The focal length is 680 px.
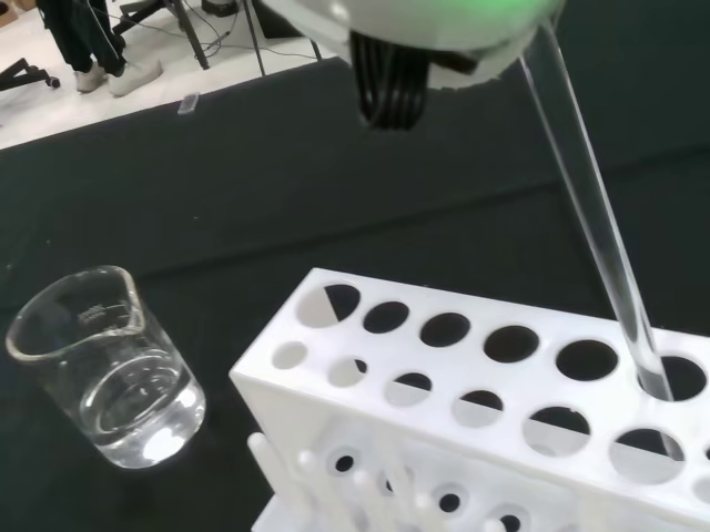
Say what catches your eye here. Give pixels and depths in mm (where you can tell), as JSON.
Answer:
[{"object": "rack", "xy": [444, 411], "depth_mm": 248}, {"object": "rod", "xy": [588, 212]}]

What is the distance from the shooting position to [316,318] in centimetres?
33.8

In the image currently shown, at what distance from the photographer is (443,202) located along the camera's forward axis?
19.70 inches

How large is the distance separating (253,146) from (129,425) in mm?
352

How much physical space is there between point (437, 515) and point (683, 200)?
0.930 ft

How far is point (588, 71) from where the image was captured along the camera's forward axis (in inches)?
23.11

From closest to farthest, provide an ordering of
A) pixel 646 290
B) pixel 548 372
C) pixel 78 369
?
pixel 548 372, pixel 78 369, pixel 646 290

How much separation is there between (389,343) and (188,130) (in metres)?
0.521

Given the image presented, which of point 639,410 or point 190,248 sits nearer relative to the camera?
point 639,410

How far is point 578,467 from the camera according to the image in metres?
0.216

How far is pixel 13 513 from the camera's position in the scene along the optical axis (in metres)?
0.386

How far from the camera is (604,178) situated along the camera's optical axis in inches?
18.46

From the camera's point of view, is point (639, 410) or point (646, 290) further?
point (646, 290)

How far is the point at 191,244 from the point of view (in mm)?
553

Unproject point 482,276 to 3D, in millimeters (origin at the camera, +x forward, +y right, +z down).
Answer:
(428, 78, 6)

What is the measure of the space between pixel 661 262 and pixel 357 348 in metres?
0.211

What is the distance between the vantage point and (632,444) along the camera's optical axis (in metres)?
0.317

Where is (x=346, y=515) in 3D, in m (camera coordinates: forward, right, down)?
(0.299, -0.005, 0.109)
